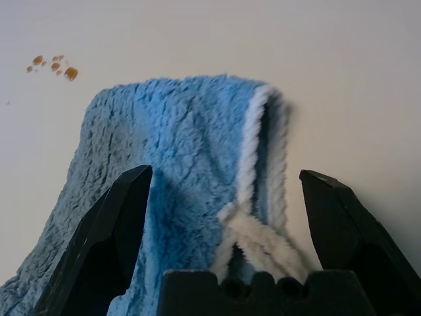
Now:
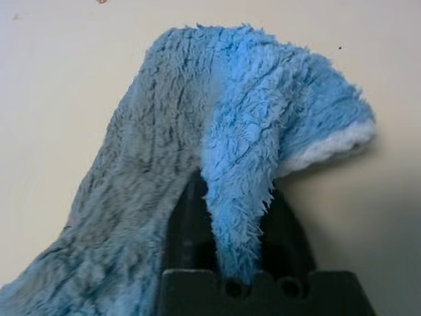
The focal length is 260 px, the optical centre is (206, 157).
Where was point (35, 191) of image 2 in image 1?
[28, 232]
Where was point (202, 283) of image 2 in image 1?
on the gripper
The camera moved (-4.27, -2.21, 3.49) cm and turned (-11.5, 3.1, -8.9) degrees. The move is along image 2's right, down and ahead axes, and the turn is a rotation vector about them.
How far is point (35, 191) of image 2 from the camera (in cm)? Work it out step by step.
Same point in image 1: (28, 232)
Lens distortion: small
Without the rotation = (28, 232) rotated by (11.5, -3.1, 8.9) degrees = (6, 150)
Shift in y = 150 - 191 = -41 px
Pixels from centre = 150 - 157 = -7 px
Depth = (focal length * move down - pixels from centre * move ahead) / shift = (260 * (-2.21) - (-7) * 3.49) / (-41) = (-574.6 - (-24.43)) / (-41) = -550.17 / (-41) = 13.4 cm
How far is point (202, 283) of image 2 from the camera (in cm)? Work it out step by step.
Same point in image 1: it moves with the camera, so can't triangulate
Estimated depth: about 6.2 cm
